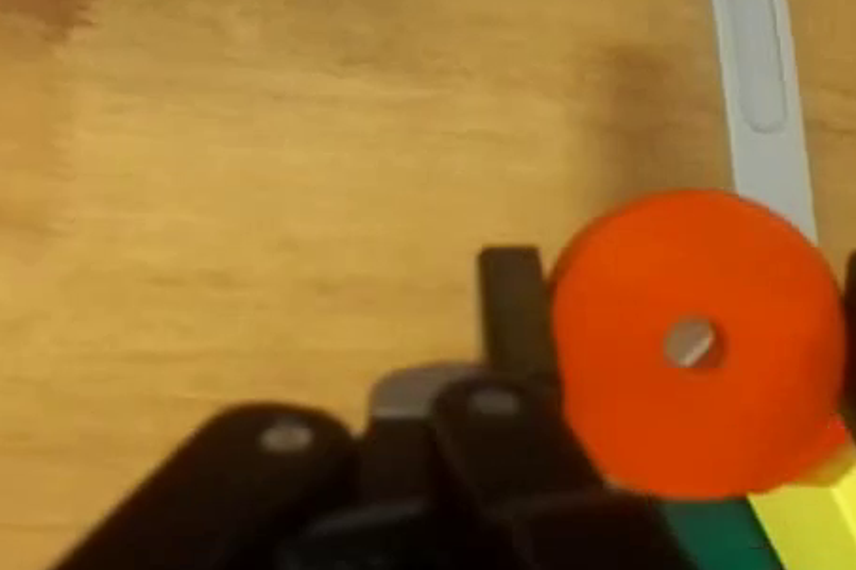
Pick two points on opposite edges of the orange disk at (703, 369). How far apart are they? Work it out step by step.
Physical span ≈ 3.7 cm
Edge pixels: (681, 190), (720, 497)
Span in the image = √((720 − 681)² + (497 − 190)²) = 309 px
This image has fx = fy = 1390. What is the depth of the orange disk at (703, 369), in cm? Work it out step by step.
Distance = focal length × physical span ÷ span in the image = 1390 × 3.7 ÷ 309 = 16.6 cm
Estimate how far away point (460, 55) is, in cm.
35.1
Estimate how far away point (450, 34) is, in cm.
35.0
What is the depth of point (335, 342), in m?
0.34
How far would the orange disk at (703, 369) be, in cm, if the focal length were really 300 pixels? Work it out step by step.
Distance = focal length × physical span ÷ span in the image = 300 × 3.7 ÷ 309 = 3.6 cm
